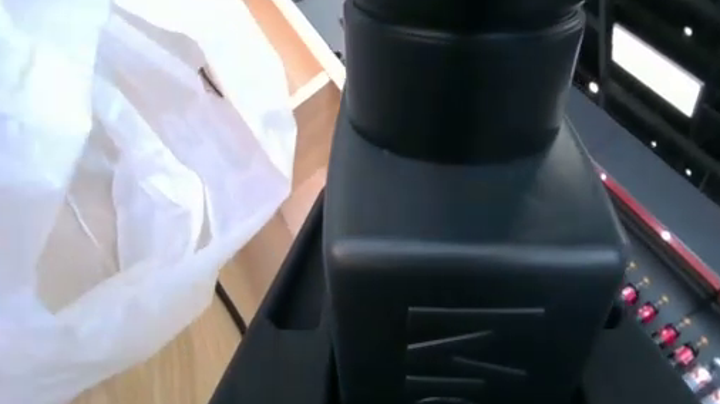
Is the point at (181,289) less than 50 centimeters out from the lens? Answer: yes
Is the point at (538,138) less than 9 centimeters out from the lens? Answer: yes
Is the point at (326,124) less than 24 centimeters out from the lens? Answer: no
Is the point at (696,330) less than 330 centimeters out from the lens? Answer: yes
